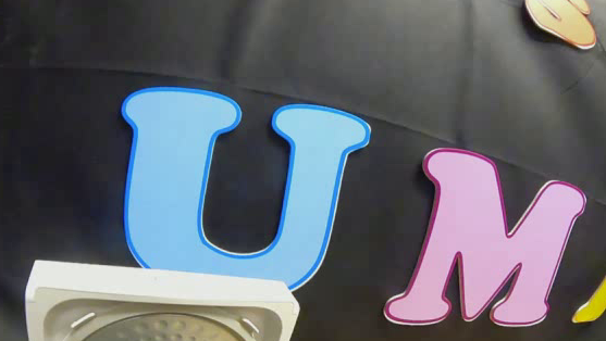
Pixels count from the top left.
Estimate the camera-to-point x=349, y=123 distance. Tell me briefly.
In camera coordinates, point x=349, y=123 has a depth of 465 mm.
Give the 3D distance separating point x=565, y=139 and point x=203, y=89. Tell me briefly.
The real-world distance between point x=565, y=139 and point x=203, y=89 is approximately 592 mm.
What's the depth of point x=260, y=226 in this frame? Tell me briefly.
Point x=260, y=226 lies at roughly 438 mm from the camera.
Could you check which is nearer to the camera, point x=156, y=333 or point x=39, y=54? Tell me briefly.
Out of point x=156, y=333 and point x=39, y=54, closest to the camera is point x=156, y=333.
